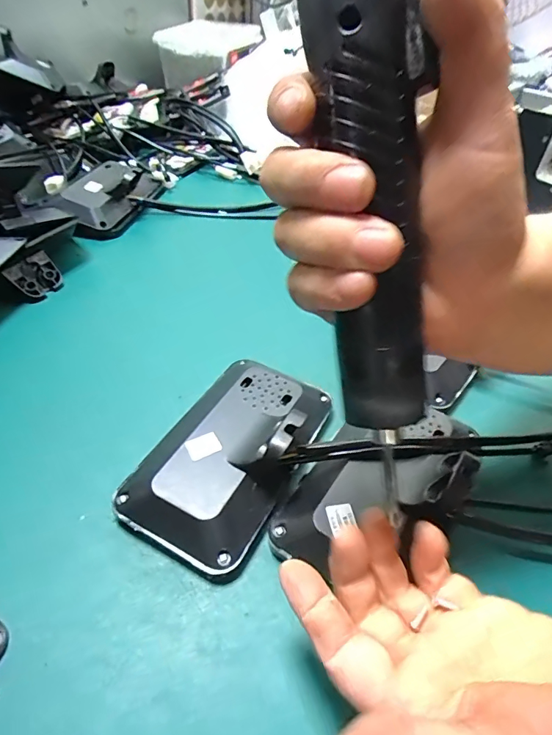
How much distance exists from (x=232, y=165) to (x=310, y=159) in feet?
1.96

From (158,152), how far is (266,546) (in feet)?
2.24

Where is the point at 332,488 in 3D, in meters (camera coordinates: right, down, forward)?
(0.035, 0.075, 0.272)

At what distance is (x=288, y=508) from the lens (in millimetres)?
275

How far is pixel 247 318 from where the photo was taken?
67.6 cm

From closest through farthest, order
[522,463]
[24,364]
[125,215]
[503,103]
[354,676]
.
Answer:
[503,103] → [354,676] → [522,463] → [24,364] → [125,215]

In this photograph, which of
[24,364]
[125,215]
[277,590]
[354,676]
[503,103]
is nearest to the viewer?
[503,103]

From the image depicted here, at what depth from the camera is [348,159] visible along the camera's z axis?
0.458 ft

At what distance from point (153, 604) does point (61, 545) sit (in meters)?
0.07

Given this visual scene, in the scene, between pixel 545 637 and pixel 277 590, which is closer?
pixel 545 637

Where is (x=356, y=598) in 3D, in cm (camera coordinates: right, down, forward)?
(3.6, 10.2, 19.5)

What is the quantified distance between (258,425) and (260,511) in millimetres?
58

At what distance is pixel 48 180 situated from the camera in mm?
584

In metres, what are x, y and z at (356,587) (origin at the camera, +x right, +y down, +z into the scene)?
(0.036, 0.097, 0.195)

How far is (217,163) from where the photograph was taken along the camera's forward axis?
0.70 metres

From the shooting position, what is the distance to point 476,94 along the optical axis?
0.14m

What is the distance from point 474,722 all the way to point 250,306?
58.2 centimetres

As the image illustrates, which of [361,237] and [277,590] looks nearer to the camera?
[361,237]

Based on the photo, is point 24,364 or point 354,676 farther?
point 24,364

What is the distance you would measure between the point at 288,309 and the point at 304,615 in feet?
1.78

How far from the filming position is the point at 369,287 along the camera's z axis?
0.15 m

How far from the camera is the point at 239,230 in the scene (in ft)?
1.98

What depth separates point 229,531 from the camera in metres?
0.26
